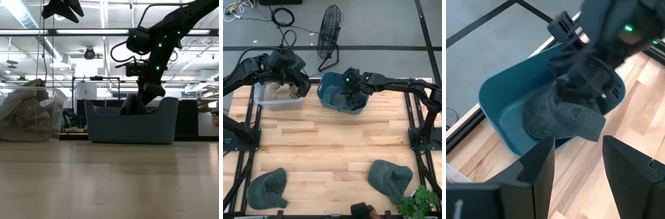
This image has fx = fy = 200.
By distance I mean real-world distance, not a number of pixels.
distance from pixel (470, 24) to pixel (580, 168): 1665 millimeters
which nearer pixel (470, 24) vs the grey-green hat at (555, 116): the grey-green hat at (555, 116)
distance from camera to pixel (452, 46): 1538 millimeters
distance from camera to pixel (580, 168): 444 millimeters
